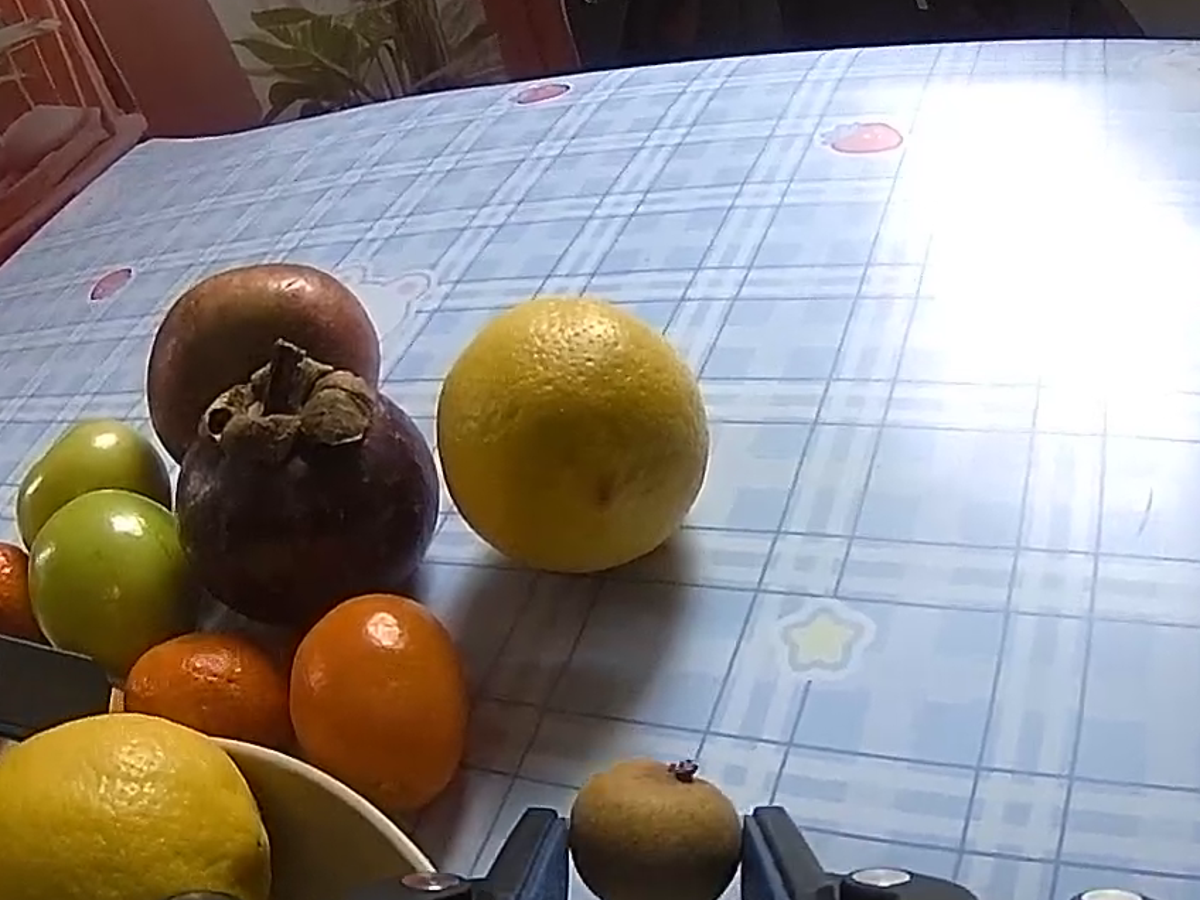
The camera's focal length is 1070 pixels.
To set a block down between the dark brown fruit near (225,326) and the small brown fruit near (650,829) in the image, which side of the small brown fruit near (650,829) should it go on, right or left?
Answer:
left
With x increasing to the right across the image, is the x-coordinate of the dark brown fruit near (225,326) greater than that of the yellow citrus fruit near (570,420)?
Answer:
no
